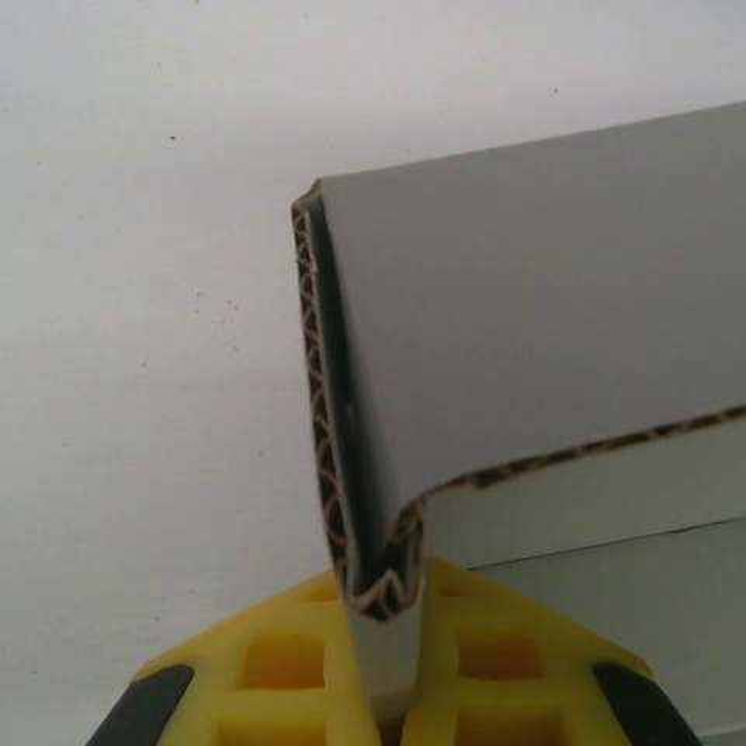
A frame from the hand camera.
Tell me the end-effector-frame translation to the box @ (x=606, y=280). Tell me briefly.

It's 3.1 cm right, 4.7 cm up and 1.3 cm forward.

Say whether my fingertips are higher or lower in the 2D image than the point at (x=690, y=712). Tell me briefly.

The fingertips are higher in the 2D image.

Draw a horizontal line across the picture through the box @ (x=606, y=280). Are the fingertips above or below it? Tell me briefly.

In the picture, the fingertips are below the box @ (x=606, y=280).

